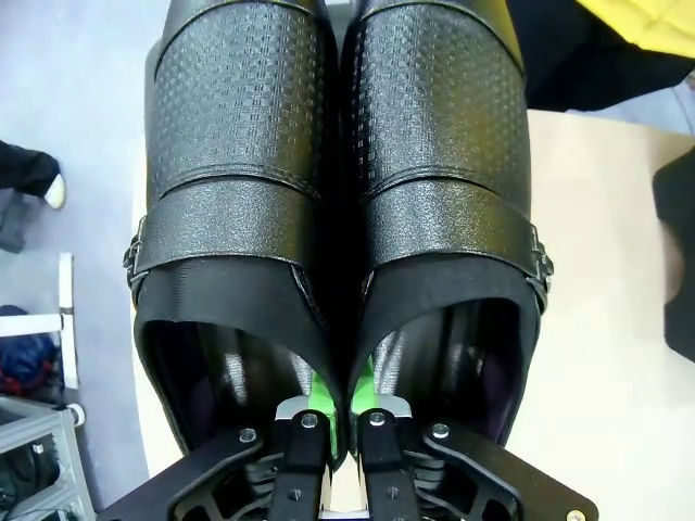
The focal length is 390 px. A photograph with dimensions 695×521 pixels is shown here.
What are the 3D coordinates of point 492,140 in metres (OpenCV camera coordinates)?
(0.047, -0.040, 0.116)

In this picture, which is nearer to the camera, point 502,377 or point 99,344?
point 502,377

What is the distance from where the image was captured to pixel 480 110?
4.57 inches

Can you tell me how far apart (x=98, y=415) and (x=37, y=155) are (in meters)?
1.075

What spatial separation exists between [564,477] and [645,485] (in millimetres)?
114

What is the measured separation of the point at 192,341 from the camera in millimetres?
129

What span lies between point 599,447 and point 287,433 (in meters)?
0.318

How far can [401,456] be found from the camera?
90mm

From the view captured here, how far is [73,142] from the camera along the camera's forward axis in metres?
1.321

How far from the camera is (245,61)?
11.2 cm

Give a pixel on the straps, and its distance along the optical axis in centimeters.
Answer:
(235, 234), 10.3 centimeters

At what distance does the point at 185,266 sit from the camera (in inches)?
3.94

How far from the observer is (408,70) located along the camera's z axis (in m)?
0.117

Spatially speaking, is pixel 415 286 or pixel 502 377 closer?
pixel 415 286

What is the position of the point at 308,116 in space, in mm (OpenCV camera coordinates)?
(-12, -48, 120)

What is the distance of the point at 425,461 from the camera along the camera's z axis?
3.82 inches

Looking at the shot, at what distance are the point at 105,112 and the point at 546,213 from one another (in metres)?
1.642
